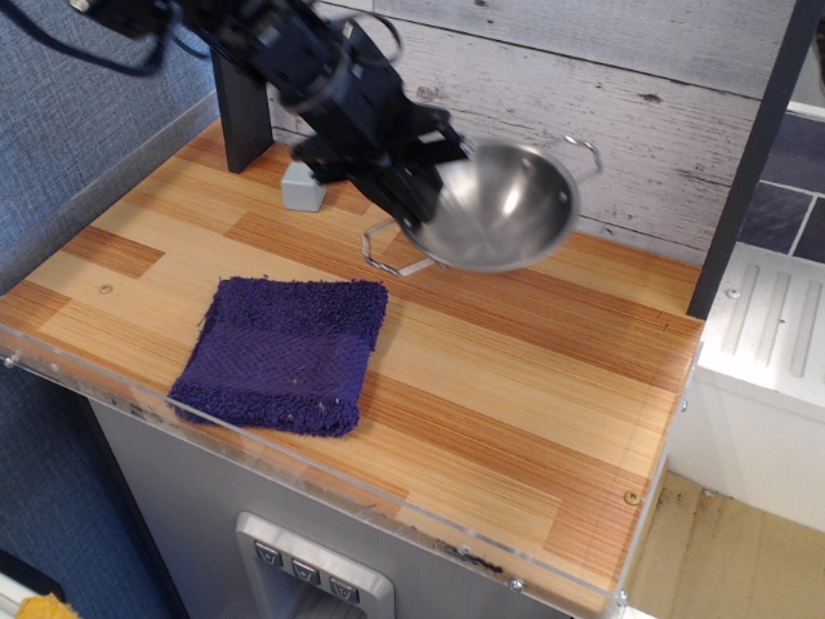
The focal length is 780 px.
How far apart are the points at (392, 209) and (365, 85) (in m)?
0.08
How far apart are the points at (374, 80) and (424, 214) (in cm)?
8.0
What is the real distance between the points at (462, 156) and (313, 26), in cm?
9.4
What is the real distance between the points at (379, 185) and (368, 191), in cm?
0.7
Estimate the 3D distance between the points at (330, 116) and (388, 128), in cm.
3.2
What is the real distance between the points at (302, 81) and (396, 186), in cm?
7.8
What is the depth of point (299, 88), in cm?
36.4
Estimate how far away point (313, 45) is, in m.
0.35
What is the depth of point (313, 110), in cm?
37.9
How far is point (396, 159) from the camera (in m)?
0.40
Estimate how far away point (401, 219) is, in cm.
44.8
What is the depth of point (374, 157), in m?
0.42
